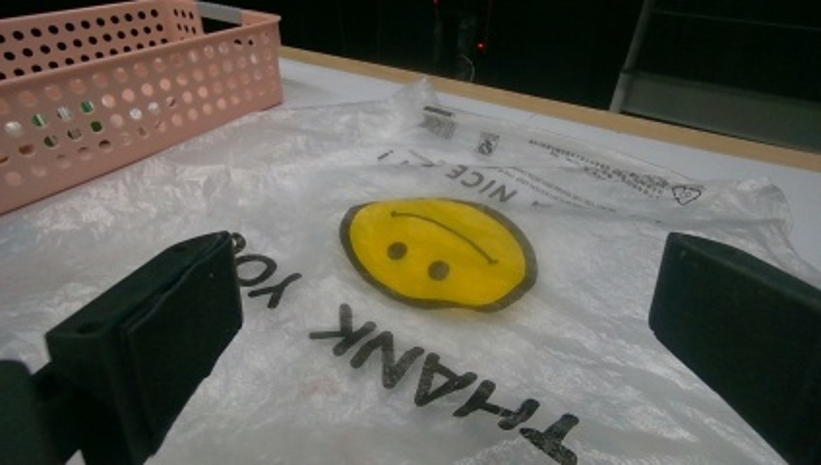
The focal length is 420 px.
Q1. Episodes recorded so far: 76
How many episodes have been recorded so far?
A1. 76 episodes

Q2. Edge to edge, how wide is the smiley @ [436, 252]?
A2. 110 mm.

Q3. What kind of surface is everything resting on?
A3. A white tabletop

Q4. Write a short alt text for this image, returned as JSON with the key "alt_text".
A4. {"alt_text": "Plastic bag with a smiley face print lying near a pink basket, seen between black gripper jaws"}

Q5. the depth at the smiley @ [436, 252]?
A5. 242 mm.

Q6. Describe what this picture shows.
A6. A clear plastic bag printed with a yellow smiley face and the words "THANK YOU" lies on a table between two black gripper fingers, with a pink perforated basket behind it.

